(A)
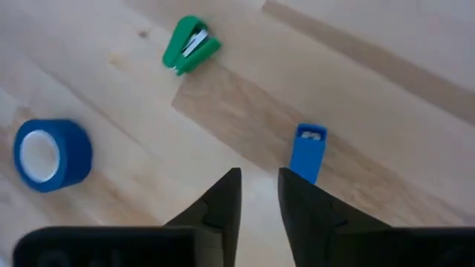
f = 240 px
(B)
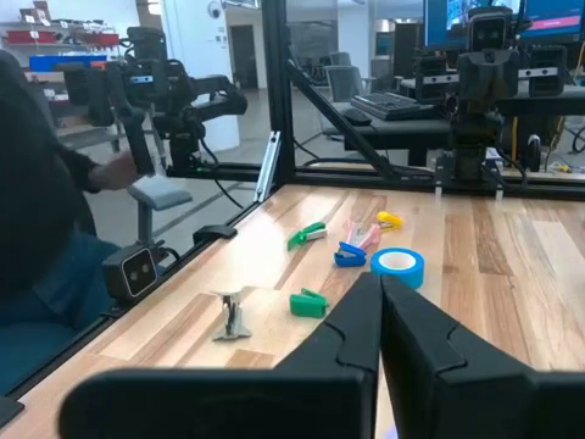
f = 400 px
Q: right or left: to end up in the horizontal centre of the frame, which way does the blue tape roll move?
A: Left.
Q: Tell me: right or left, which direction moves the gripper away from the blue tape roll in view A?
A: Right.
